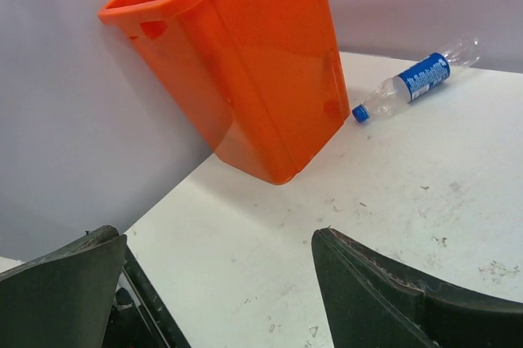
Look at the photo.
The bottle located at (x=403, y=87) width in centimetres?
5.2cm.
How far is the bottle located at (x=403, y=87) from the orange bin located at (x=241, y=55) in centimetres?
32.8cm.
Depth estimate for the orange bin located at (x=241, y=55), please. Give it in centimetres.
48.1cm.
